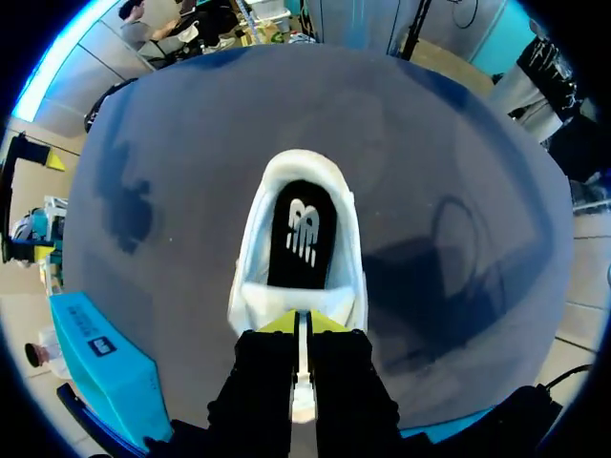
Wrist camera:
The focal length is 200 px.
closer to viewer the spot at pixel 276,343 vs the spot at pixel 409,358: The spot at pixel 276,343
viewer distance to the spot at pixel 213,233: 0.243 m
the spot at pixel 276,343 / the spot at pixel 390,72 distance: 0.383 m
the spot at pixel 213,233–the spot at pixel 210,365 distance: 0.200 m
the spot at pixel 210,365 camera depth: 0.231 m
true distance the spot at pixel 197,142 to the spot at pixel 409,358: 0.435 m
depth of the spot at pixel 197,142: 0.257 m
